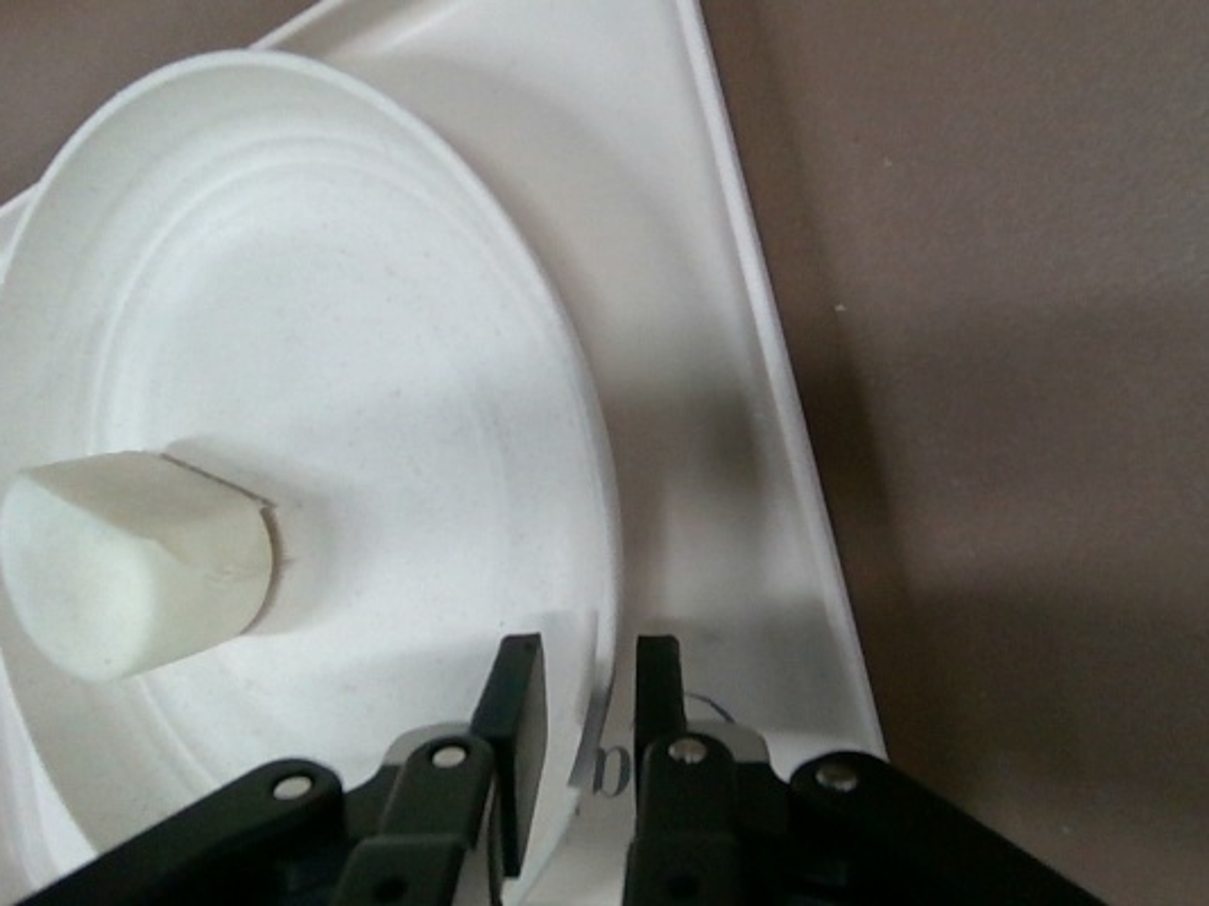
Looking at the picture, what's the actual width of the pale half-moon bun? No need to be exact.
6 cm
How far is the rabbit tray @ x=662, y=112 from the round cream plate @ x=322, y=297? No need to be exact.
9 cm
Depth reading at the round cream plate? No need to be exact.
20 cm
